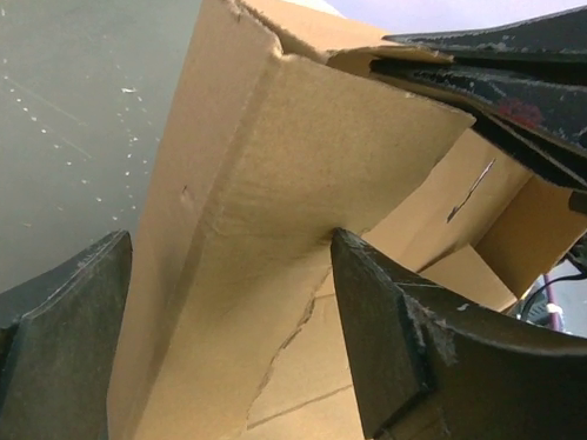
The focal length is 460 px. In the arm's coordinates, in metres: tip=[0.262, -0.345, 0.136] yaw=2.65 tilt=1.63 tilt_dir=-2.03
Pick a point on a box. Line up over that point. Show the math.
Box: pixel (286, 146)
Where the gripper would land: (228, 241)
Offset right in the image ≈ -0.007 m, ignoring height (the point only appears right of the landing spot because of the viewpoint)
Offset up in the image ≈ -0.005 m, ignoring height (the point only appears above the landing spot because of the viewpoint)
Image right, in the arm's axes = (cos(yaw), sin(yaw)) = (cos(2.65), sin(2.65)) = (-0.882, 0.472)
Image up, in the arm's axes = (-sin(yaw), cos(yaw)) = (-0.472, -0.882)
Move = offset right × image right + offset up × image up = -0.007 × (-0.882, 0.472) + (-0.005) × (-0.472, -0.882) = (0.009, 0.001) m
Goal = tip + move = (0.262, -0.345) + (0.009, 0.001) = (0.271, -0.344) m
Length of the move = √(0.009² + 0.001²) = 0.009 m
Lined up to begin with (within 0.02 m)? 0.009 < 0.02, so yes
